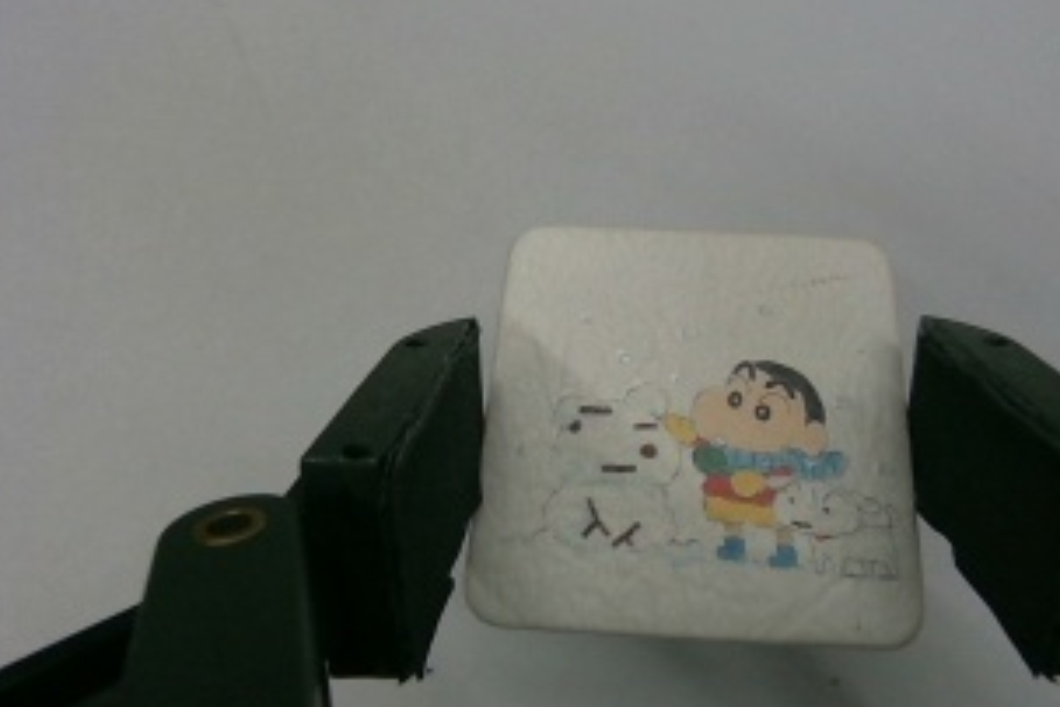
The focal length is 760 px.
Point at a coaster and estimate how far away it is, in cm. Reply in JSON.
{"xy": [697, 512], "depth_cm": 8.6}
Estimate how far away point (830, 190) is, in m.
0.181
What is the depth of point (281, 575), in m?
0.060
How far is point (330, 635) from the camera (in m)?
0.069
